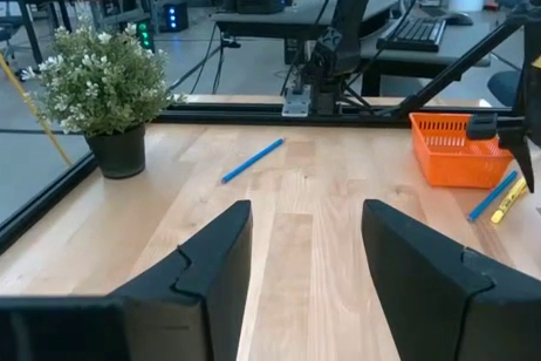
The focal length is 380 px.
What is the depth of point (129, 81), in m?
0.487
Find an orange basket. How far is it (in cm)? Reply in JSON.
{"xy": [461, 162], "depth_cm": 49.9}
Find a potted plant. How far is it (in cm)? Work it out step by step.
Pixel: (104, 95)
Edges: (70, 131), (148, 50)
Size in the image = √((148 − 70)² + (131 − 50)²) = 112 px
True size ≈ 14.5 cm
Distance = focal length × true size / size in the image = 380 × 14.5 / 112 = 49.2 cm
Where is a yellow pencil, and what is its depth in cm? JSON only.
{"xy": [519, 189], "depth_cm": 50.4}
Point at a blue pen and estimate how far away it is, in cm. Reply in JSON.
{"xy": [268, 149], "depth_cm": 64.0}
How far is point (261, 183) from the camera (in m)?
0.551
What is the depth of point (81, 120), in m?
0.465
